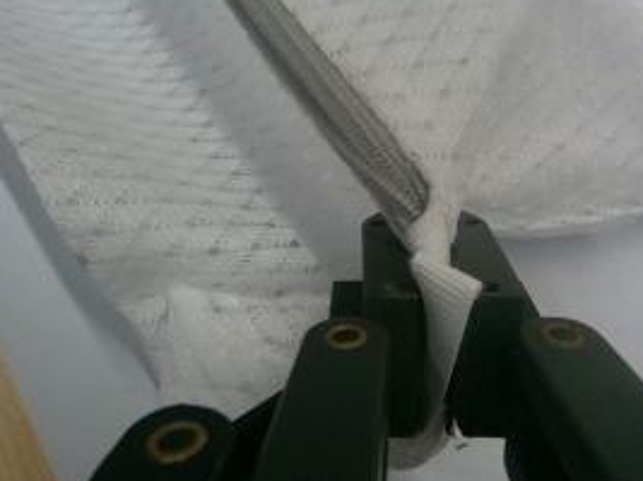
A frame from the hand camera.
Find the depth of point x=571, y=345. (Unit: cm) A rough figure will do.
Point x=571, y=345 sits about 7 centimeters away.

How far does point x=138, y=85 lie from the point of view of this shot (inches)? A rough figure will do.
Depth: 6 inches.

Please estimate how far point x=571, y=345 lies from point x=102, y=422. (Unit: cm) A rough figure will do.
~11 centimeters

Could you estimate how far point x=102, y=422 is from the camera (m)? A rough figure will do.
Roughly 0.13 meters.

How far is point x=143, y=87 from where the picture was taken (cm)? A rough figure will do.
It's about 16 centimeters away.

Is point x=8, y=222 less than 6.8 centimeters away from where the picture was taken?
no

